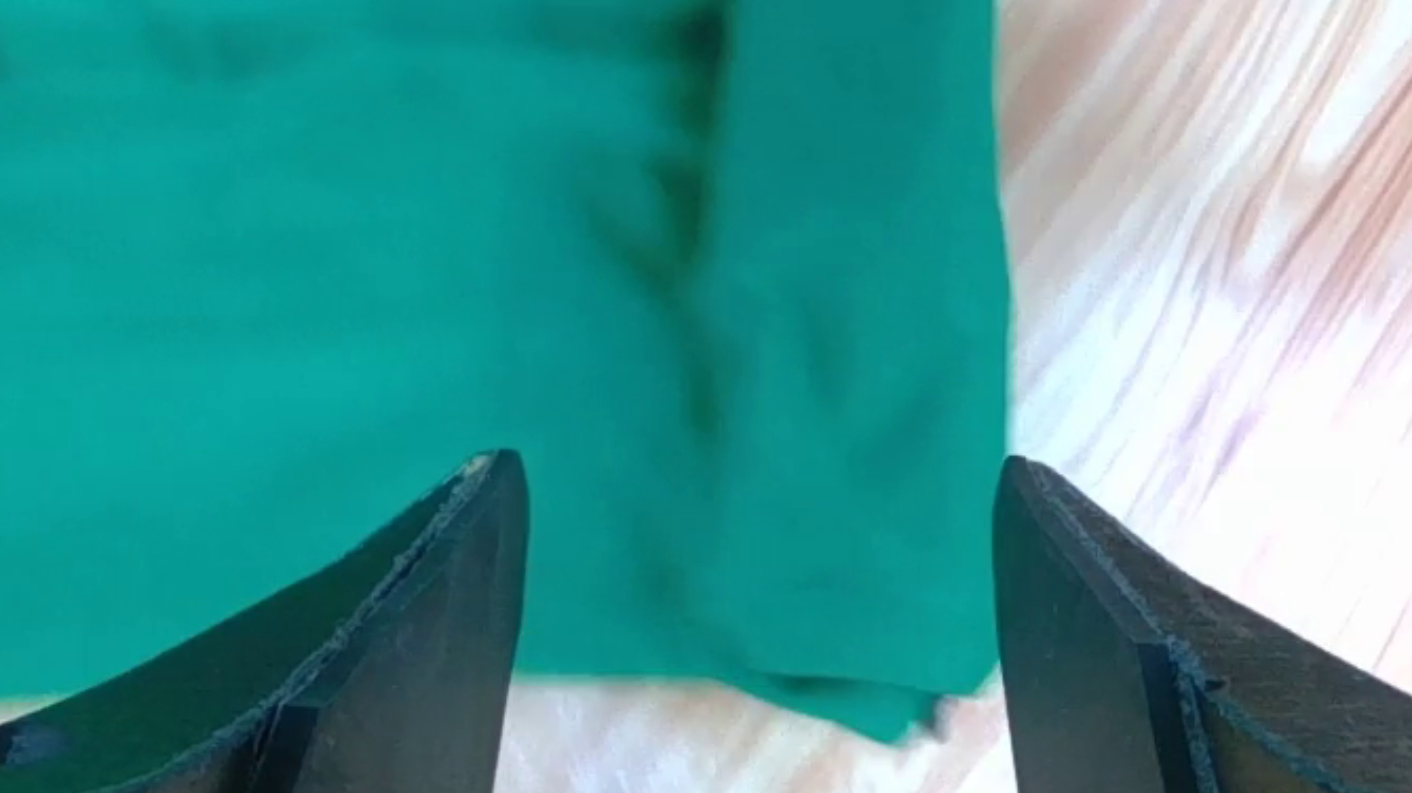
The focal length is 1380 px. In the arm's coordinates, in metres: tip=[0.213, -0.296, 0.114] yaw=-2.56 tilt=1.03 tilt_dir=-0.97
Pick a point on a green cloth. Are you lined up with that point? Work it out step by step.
Green cloth: at (169, 89)
Going straight down, the gripper lands at: (784, 518)
Gap right in the image ≈ -0.117 m
Gap up in the image ≈ 0.079 m
Image right, in the arm's axes = (cos(yaw), sin(yaw)) = (cos(-2.56), sin(-2.56)) = (-0.836, -0.549)
Image up, in the arm's axes = (-sin(yaw), cos(yaw)) = (0.549, -0.836)
Move = gap right · image right + gap up · image up = -0.117 · (-0.836, -0.549) + 0.079 · (0.549, -0.836) = (0.141, -0.002) m
New position = tip + move = (0.213, -0.296) + (0.141, -0.002) = (0.354, -0.298) m
Distance to move = √(0.141² + (-0.002)²) = 0.141 m
Lined up (within 0.02 m)? 0.141 ≥ 0.02, so no
